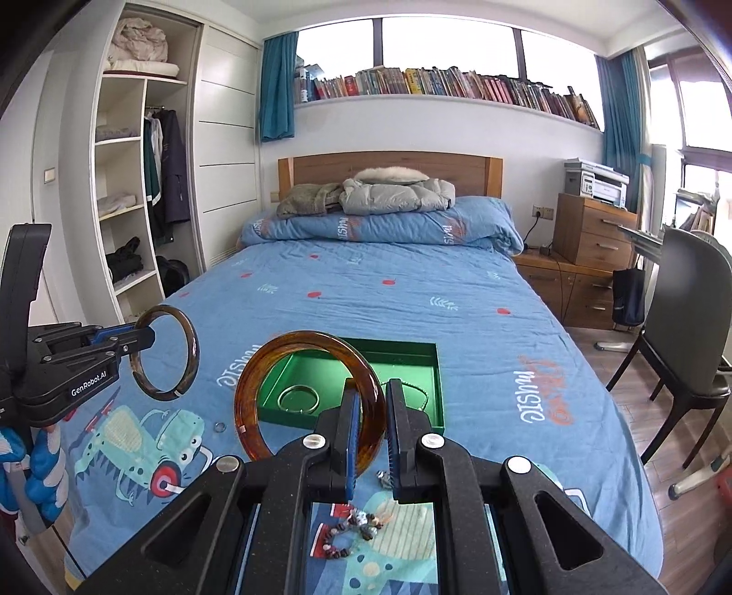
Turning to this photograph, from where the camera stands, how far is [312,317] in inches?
28.51

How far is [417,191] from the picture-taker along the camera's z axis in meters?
1.387

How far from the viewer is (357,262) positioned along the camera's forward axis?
113.7cm

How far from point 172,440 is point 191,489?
456 millimetres

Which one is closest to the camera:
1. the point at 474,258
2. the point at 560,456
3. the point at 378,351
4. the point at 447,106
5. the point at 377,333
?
the point at 560,456

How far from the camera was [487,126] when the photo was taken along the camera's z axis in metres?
1.474

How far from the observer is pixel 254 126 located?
1.706 m

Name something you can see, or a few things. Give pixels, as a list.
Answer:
- amber bangle (256,380)
- beaded bracelet (352,531)
- thin metal bangle (300,398)
- small plain ring (220,427)

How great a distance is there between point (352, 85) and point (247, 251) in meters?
1.402

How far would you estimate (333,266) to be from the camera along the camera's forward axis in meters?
1.100

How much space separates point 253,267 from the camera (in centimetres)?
113.3

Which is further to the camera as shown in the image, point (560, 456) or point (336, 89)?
point (336, 89)

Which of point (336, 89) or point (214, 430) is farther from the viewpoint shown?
point (336, 89)

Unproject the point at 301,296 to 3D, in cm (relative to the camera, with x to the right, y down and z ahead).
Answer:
(-21.7, -4.7, 84.3)

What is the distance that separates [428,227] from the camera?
1371 millimetres

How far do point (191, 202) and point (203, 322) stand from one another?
111.7 cm

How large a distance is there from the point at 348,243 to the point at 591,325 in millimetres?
1699

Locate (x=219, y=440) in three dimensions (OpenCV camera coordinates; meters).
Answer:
(-0.248, 0.206, 0.373)
